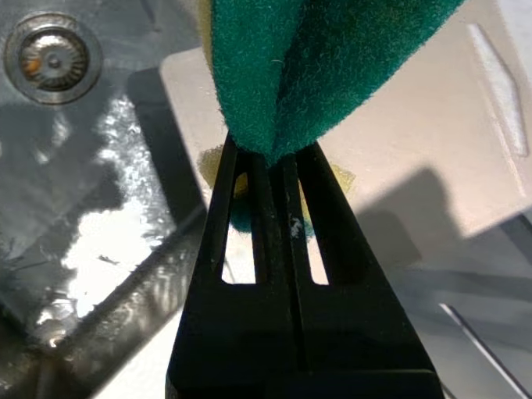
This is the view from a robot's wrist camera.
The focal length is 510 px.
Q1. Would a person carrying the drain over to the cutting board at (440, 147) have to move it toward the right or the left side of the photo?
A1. right

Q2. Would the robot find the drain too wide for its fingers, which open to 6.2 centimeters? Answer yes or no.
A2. yes

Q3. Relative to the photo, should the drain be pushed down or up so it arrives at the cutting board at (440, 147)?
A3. down

